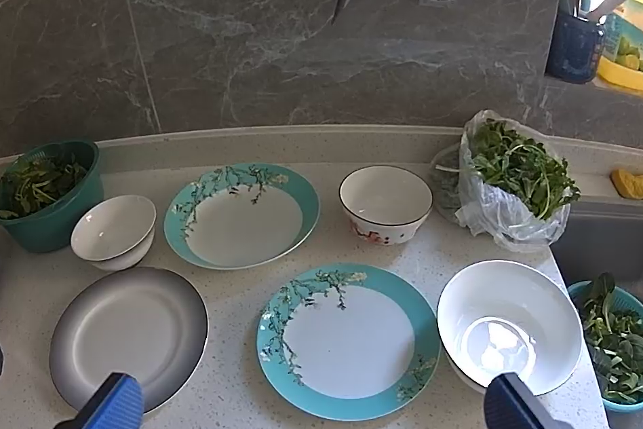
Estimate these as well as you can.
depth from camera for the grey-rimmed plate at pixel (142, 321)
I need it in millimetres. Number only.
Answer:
441
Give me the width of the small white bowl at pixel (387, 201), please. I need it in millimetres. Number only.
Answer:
109
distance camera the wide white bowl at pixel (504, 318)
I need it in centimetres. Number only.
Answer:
42.8
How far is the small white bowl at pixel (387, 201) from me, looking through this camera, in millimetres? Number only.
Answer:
522
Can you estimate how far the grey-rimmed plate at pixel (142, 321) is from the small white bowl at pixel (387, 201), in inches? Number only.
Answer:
13.1
